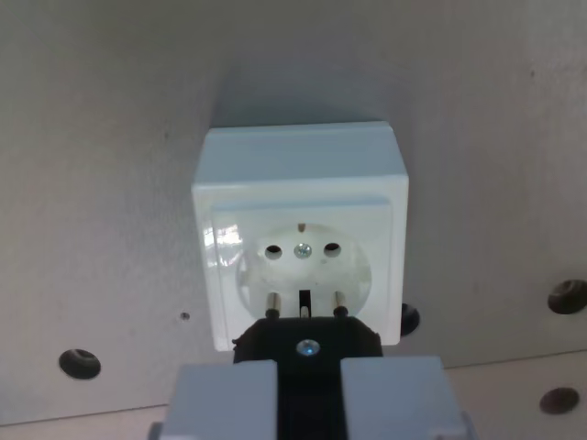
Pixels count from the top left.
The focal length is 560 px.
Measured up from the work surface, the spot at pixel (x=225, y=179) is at 0.043 meters.
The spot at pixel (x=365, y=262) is 0.046 meters above the work surface.
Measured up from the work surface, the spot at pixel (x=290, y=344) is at 0.094 meters.
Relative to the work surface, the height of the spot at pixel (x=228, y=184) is 0.046 meters.
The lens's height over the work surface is 0.186 meters.
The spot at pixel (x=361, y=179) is 0.046 meters above the work surface.
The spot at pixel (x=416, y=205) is 0.000 meters above the work surface.
